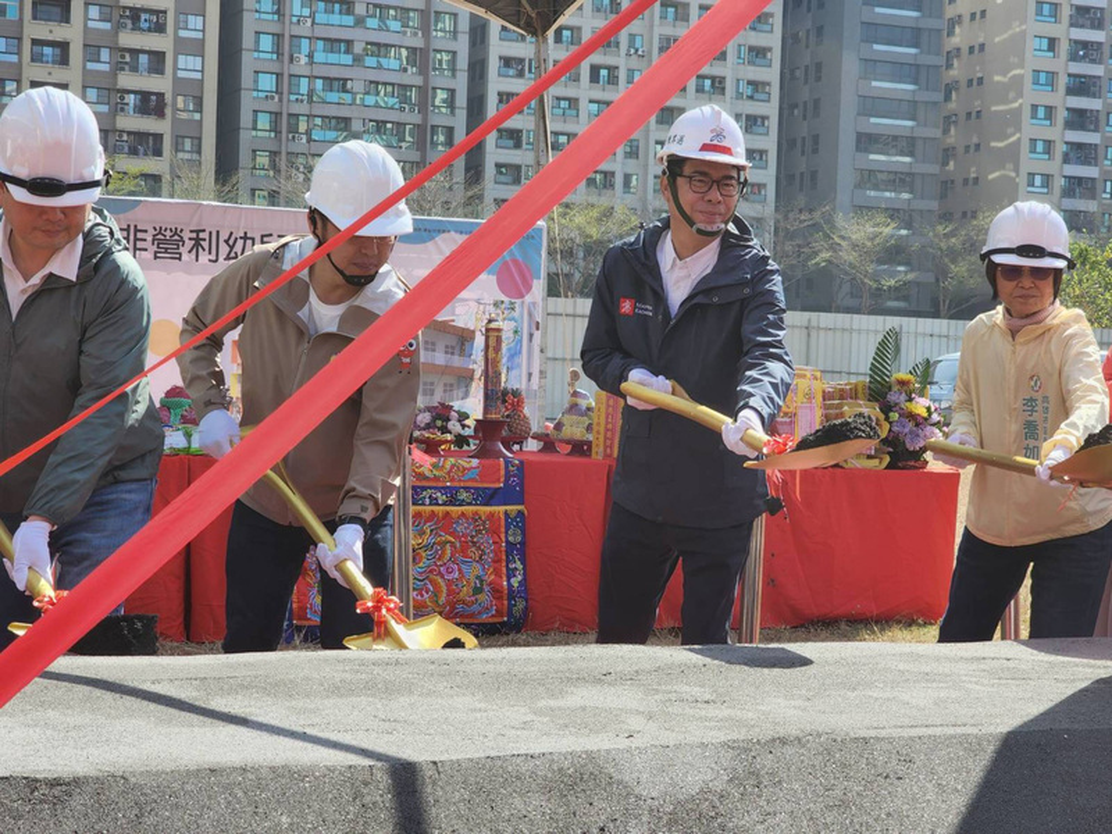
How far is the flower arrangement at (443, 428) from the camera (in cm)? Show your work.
Edge pixels: (413, 425), (474, 425)
Actual size ≈ 25.2 cm
Size in the image = 474 - 413 = 61 px
Focal length ≈ 1350 px
Depth = focal length · actual size / size in the image = 1350 · 25.2 / 61 = 557.7 cm
